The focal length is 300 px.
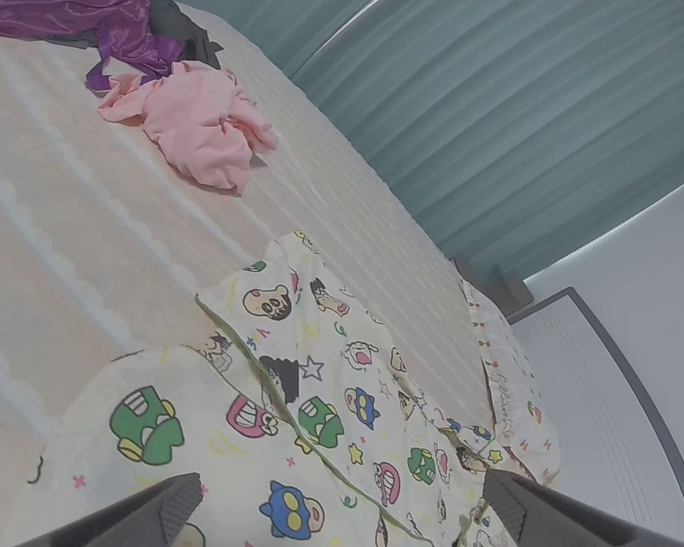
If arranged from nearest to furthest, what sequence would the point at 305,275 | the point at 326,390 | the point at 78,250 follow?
the point at 78,250 < the point at 326,390 < the point at 305,275

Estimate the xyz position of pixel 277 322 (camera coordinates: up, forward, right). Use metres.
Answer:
(-0.044, 0.270, -0.060)

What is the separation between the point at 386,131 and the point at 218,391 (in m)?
1.50

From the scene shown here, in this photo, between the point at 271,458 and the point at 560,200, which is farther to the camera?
the point at 560,200

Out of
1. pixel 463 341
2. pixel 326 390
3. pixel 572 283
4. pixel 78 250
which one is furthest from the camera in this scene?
pixel 572 283

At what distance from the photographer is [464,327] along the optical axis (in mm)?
881

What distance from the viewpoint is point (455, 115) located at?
134.3cm

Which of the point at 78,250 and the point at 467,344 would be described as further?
the point at 467,344

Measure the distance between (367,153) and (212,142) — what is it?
1.31m

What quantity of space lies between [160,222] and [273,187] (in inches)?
9.15

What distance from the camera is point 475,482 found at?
0.35 m

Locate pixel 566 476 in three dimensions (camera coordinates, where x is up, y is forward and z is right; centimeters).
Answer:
(-60.8, 66.6, 72.6)

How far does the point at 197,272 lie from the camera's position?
0.25 m

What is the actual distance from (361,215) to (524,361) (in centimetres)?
83.3

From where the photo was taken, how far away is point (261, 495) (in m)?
0.17

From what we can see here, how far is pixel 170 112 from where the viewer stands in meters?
0.30

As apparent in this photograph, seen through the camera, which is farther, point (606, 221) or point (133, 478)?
point (606, 221)

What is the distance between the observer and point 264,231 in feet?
1.22

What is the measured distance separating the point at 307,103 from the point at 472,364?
105.1 centimetres

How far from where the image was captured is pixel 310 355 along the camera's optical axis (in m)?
0.28

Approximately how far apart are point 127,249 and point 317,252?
268 mm

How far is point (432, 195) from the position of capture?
1549 mm

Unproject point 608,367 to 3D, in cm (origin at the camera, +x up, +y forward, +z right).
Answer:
(-30.4, 84.5, 99.5)
